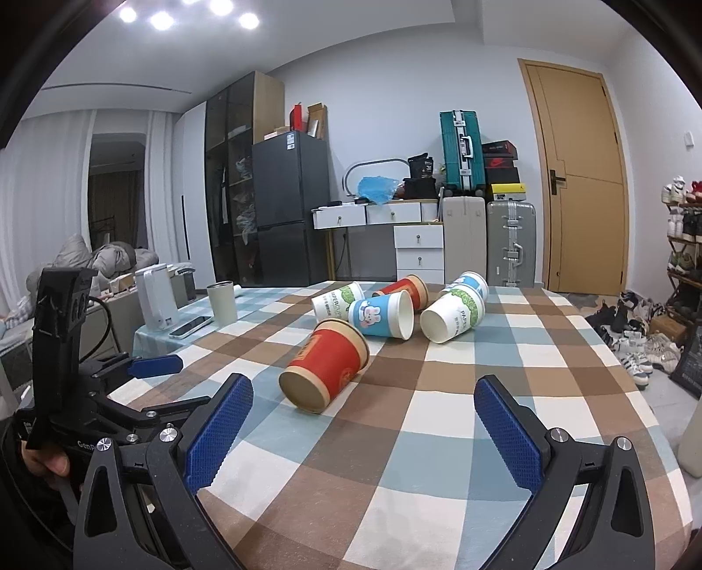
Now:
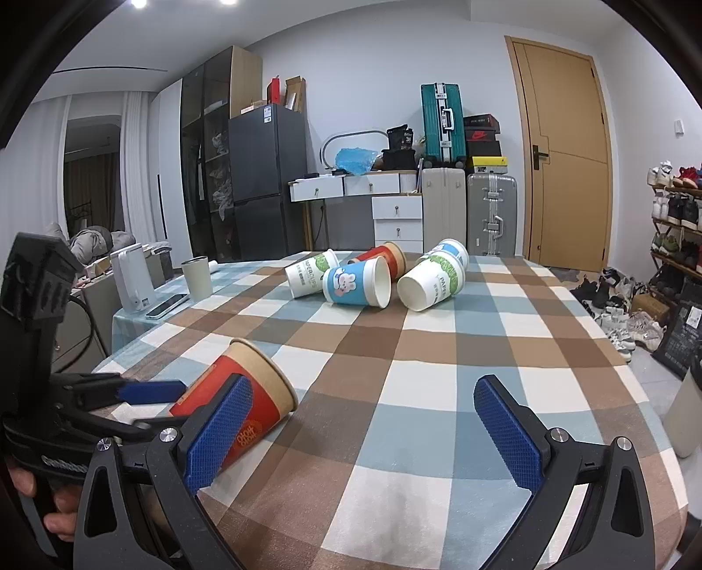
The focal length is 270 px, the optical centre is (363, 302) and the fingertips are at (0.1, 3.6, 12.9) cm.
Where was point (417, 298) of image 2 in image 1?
[438, 331]
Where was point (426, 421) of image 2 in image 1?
[445, 448]
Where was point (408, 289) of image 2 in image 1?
[430, 322]
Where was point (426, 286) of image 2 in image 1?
[448, 319]
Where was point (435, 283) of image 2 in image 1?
[456, 316]
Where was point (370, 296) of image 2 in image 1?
[393, 328]
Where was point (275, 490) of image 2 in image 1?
[301, 507]
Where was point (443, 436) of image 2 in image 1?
[460, 462]
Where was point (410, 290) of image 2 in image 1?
[433, 323]
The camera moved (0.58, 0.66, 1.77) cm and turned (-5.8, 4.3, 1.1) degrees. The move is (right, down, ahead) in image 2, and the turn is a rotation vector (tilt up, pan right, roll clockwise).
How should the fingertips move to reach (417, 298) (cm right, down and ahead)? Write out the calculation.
In image 1: (438, 331)
Lens distortion: small
With the camera's turn undone = (438, 331) rotated by (5.8, -4.3, -1.1) degrees = (416, 302)
Shift in y = 302 − 298 = 4 px, too small to triangulate
Depth by eye ≈ 37.9 cm
Right of the camera = (x − centre x) × depth ÷ focal length = (417 − 363) × 37.9 ÷ 270 = 7.6 cm
Down from the camera = (y − centre y) × depth ÷ focal length = (298 − 302) × 37.9 ÷ 270 = -0.6 cm
From the fingertips = (right, down, depth) − fingertips = (7.6, -0.6, 37.9) − (0.1, 3.6, 12.9) = (7.5, -4.2, 25.0) cm
If I closed now, would that point be between the fingertips? no
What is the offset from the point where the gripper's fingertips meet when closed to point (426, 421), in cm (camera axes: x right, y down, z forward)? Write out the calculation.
In image 1: (445, 448)
Lens distortion: too large to triangulate
Depth by eye ≈ 20.2 cm
Right of the camera ≈ 5.2 cm
Down from the camera ≈ 9.8 cm
From the fingertips = (right, down, depth) − fingertips = (5.2, 9.8, 20.2) − (0.1, 3.6, 12.9) = (5.1, 6.2, 7.3) cm
If I closed now, would that point be between the fingertips? no
